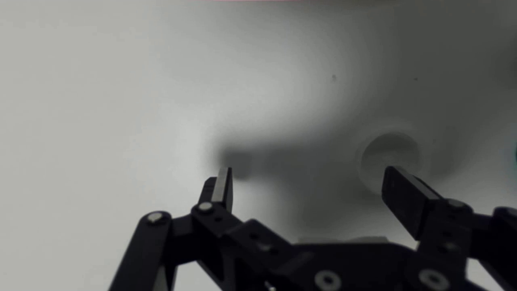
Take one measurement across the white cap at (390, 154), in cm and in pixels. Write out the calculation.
True size ≈ 4.2 cm
Edge pixels: (357, 167), (426, 142)
Size in the image = sqrt((426 - 357)^2 + (167 - 142)^2) = 73 px
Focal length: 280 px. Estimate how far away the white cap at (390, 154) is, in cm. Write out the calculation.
Distance = focal length * true size / size in the image = 280 * 4.2 / 73 = 16.1 cm
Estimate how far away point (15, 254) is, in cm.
20.3
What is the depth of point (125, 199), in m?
0.186
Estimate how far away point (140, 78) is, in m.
0.167
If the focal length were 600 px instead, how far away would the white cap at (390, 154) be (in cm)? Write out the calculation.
Distance = focal length * true size / size in the image = 600 * 4.2 / 73 = 34.5 cm
